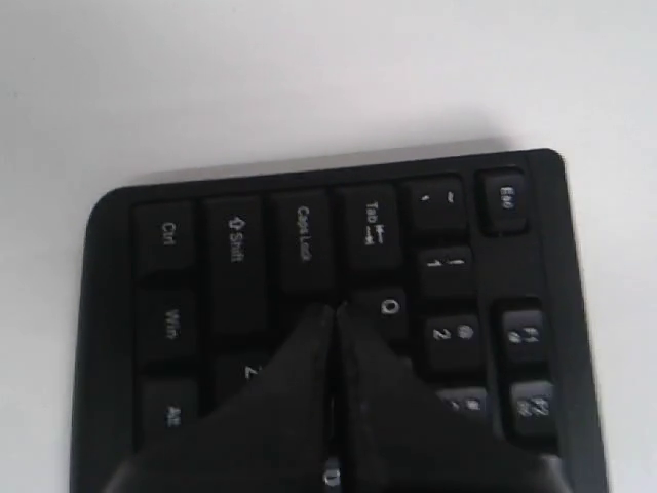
### Guess how far point x=194, y=399 is from the lens. I need it in centimeters. Leave out the unit.
13.5

### Guess how far point x=62, y=298 is from the lens. I need it in centimeters. Leave out the unit.
15.4

### Guess how far point x=138, y=429 is from the lens. I need it in centimeters. Leave out the unit.
13.5

### Guess how far point x=446, y=361 is from the lens. I need it in centimeters. Leave out the unit.
13.6

### Guess how far point x=467, y=385 is from the lens. I need it in centimeters. Leave out the unit.
13.6

